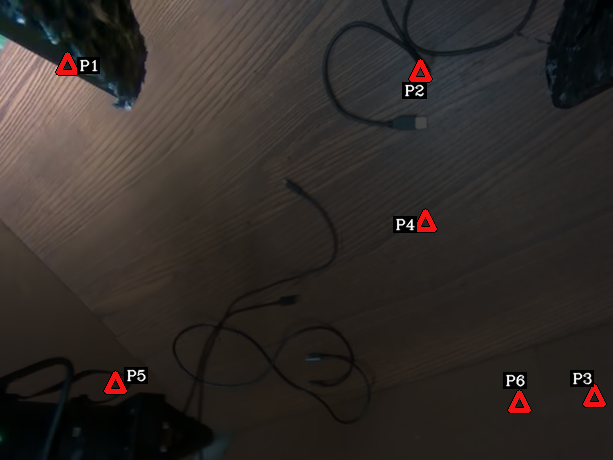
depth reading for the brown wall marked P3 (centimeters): 48.8
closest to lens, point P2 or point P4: point P2
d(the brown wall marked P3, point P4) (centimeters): 30.4
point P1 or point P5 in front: point P1
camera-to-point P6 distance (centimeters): 55.0
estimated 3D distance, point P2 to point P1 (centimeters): 46.6
